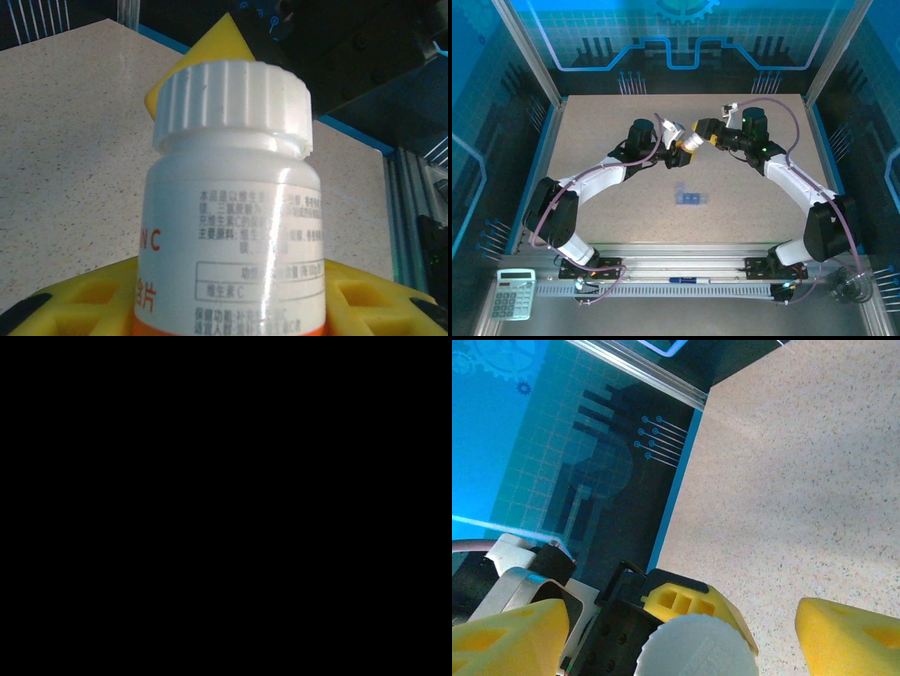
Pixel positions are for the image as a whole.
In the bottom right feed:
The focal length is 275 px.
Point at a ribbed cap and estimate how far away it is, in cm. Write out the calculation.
Location: (697, 648)
Edge pixels: (644, 644), (747, 644)
Apparent span = 747 - 644 = 103 px
Actual span ~ 3.4 cm
Depth = focal length * actual span / apparent span = 275 * 3.4 / 103 = 9.1 cm
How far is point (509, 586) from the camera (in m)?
0.12
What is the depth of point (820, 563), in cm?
33.1
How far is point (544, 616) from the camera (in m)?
0.08
